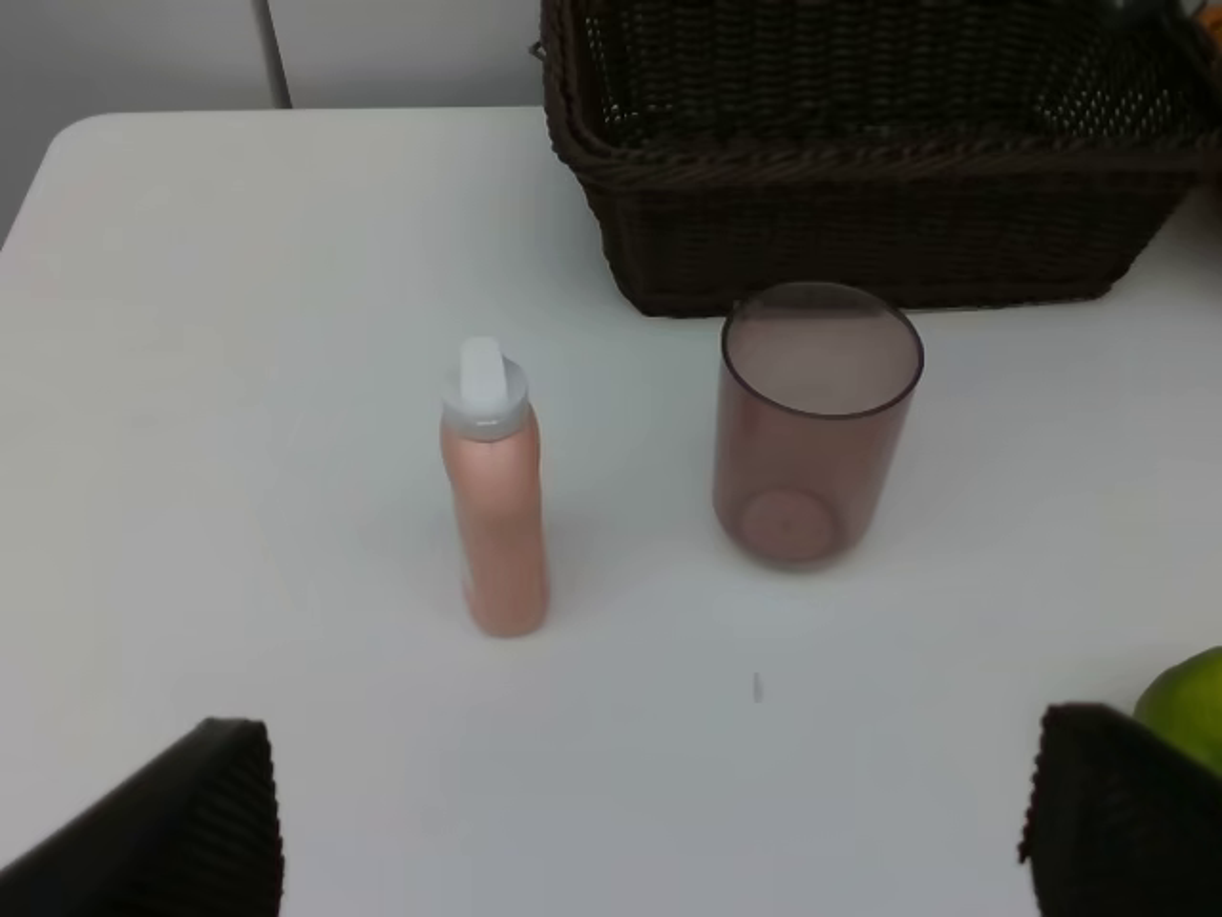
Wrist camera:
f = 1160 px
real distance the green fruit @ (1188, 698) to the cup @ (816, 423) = 5.6 inches
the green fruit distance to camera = 14.4 inches
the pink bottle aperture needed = 1.2 inches
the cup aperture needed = 2.6 inches
